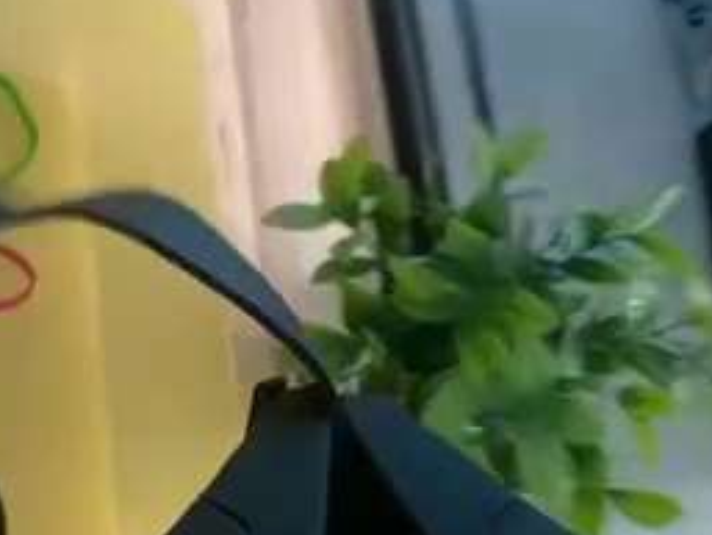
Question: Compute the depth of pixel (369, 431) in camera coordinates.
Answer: 9 cm

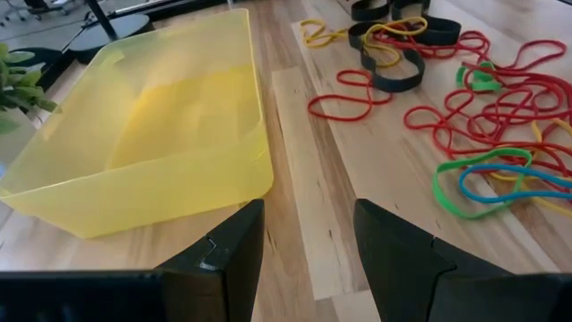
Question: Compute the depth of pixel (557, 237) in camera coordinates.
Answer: 16 cm

